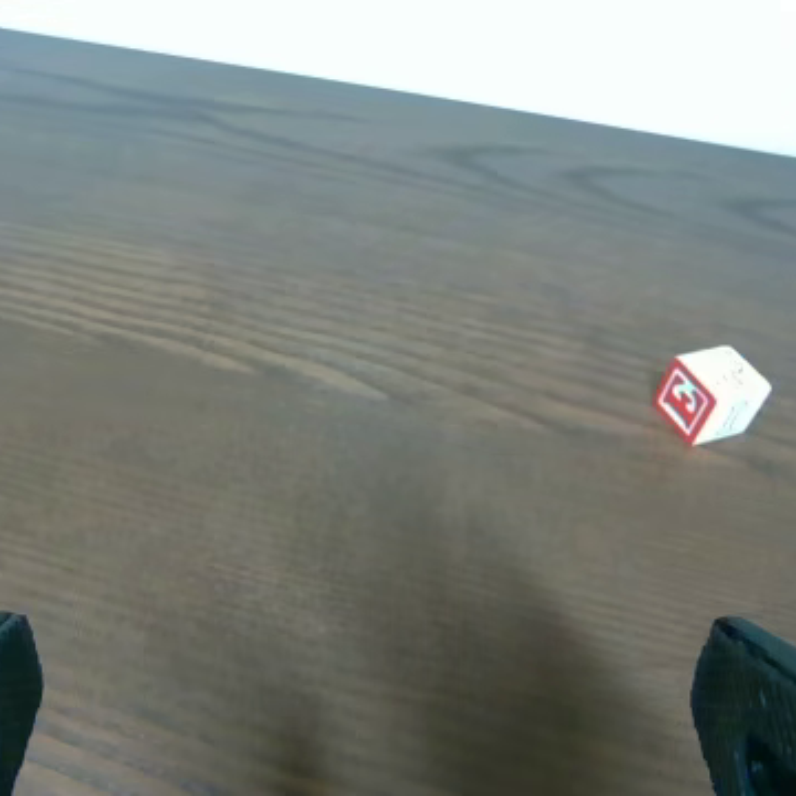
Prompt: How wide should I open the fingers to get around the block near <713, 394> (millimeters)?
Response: around 44mm

